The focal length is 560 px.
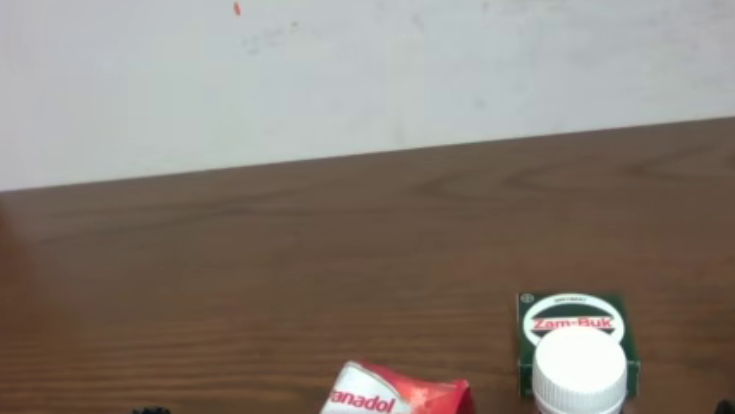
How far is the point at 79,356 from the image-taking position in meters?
0.409

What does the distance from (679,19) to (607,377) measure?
0.480 metres

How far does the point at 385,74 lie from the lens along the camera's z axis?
584 mm

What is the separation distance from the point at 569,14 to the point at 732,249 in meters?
0.276

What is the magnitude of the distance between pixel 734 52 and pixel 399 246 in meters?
0.392

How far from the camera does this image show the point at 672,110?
56.0cm

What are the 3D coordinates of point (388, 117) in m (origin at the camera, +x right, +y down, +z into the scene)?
(0.025, -0.095, 0.606)

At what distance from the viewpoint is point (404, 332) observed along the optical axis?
1.201 ft

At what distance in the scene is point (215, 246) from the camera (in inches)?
20.18

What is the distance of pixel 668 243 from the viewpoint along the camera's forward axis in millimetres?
395

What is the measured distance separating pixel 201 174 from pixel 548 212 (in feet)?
1.306

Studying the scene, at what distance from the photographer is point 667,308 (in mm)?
337

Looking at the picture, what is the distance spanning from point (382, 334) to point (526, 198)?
0.657 ft

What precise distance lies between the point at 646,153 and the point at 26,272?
59.0 cm

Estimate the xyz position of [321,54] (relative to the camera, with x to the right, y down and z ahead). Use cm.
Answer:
(-4.4, -15.4, 58.1)

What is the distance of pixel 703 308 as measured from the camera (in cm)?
33.0

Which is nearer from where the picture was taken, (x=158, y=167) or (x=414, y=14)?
(x=414, y=14)

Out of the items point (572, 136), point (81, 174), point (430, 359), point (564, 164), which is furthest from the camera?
point (81, 174)

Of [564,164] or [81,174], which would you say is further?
[81,174]

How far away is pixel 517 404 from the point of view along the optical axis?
295mm

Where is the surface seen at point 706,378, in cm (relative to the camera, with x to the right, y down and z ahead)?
(18.7, 9.5, 28.4)

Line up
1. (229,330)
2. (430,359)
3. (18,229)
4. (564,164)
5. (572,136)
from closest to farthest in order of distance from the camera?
(430,359) < (229,330) < (564,164) < (572,136) < (18,229)

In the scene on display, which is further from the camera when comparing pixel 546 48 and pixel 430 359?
pixel 546 48
